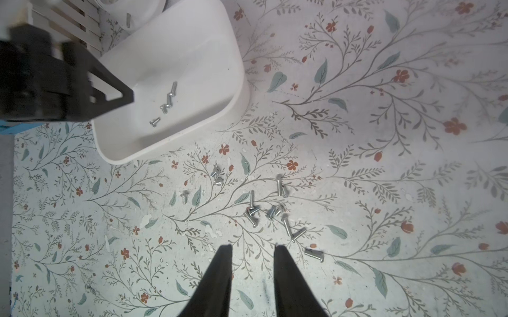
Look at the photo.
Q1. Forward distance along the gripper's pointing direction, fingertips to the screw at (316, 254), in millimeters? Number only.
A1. 87

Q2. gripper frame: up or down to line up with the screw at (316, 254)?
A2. down

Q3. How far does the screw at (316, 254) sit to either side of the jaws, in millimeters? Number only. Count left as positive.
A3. -81

